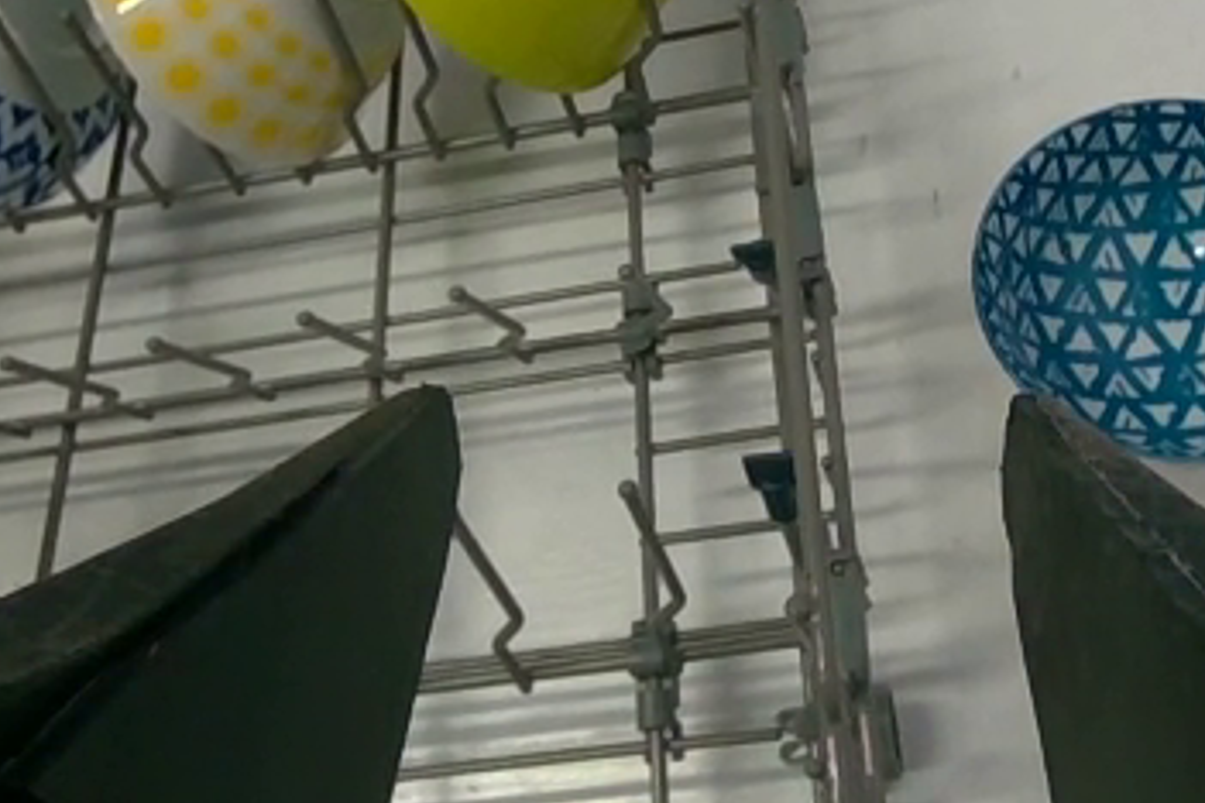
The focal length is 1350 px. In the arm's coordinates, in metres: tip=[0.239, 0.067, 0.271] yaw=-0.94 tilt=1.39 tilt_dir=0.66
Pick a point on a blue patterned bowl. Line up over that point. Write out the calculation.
Blue patterned bowl: at (1189, 276)
Going straight down, the gripper lands at: (921, 783)
Gap right in the picture ≈ 0.092 m
Gap up in the picture ≈ 0.146 m
Picture right, in the arm's axes = (cos(yaw), sin(yaw)) = (cos(-0.94), sin(-0.94)) = (0.590, -0.808)
Picture up, in the arm's axes = (-sin(yaw), cos(yaw)) = (0.808, 0.590)
Move = gap right · picture right + gap up · picture up = 0.092 · (0.590, -0.808) + 0.146 · (0.808, 0.590) = (0.172, 0.012) m
Goal = tip + move = (0.239, 0.067) + (0.172, 0.012) = (0.411, 0.079) m
Distance to move = √(0.172² + 0.012²) = 0.172 m
Lined up before the move (within 0.02 m)? 0.172 ≥ 0.02, so no
